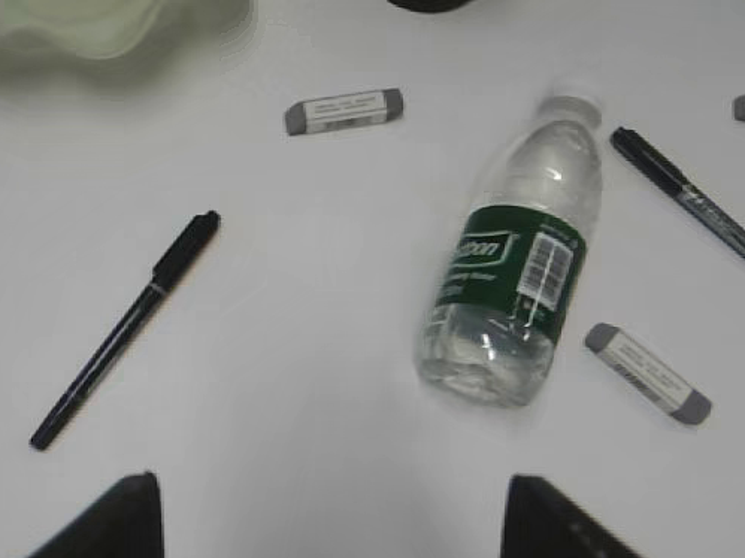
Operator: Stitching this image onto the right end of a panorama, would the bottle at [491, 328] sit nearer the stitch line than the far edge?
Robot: No.
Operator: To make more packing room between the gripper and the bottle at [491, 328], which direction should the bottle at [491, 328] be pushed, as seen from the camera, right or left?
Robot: Right.
